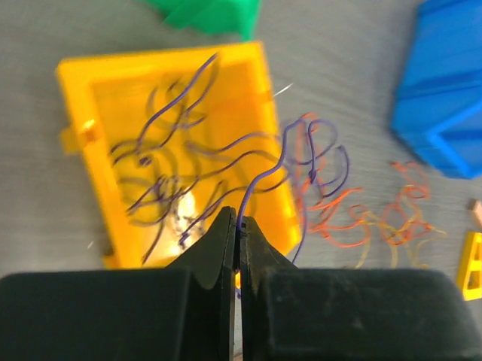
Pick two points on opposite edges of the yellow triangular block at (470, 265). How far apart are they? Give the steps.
Actual size ≈ 12.4 cm
Edge pixels: (470, 232), (470, 299)
Apparent size = 299 − 232 = 67 px
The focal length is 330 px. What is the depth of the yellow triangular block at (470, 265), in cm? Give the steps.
Distance from the camera = focal length × actual size ÷ apparent size = 330 × 12.4 ÷ 67 = 61.1 cm
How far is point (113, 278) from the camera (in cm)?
3.4
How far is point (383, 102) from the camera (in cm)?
42.6
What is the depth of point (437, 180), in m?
0.525
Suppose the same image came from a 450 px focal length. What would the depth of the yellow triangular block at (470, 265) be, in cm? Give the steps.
Distance from the camera = focal length × actual size ÷ apparent size = 450 × 12.4 ÷ 67 = 83.3 cm
